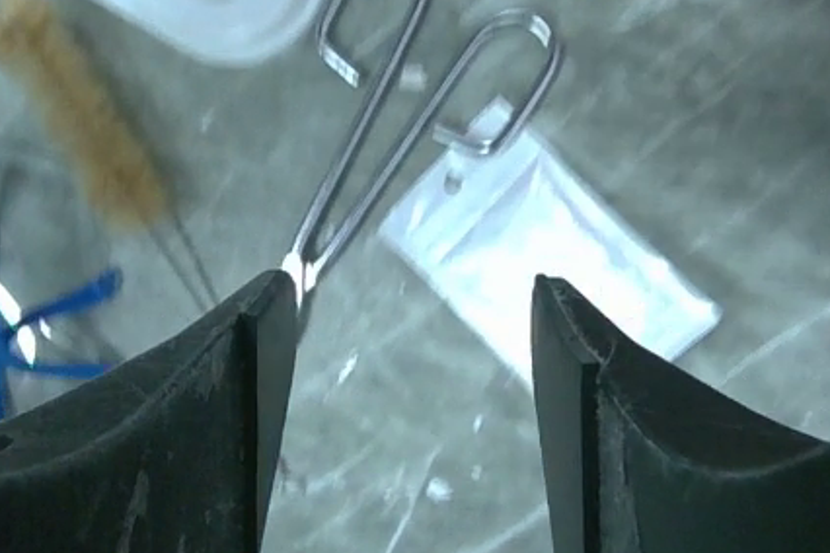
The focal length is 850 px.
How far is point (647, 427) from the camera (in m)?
0.078
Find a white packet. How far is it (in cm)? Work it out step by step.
Location: (495, 221)
Edge pixels: (486, 338), (607, 209)
Apparent span = sqrt((607 - 486)**2 + (338 - 209)**2) = 177 px
Actual span ~ 5.9 cm
Distance from the camera = focal length * actual span / apparent span = 850 * 5.9 / 177 = 28.3 cm
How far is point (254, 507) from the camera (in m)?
0.121
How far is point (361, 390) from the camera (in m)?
0.295
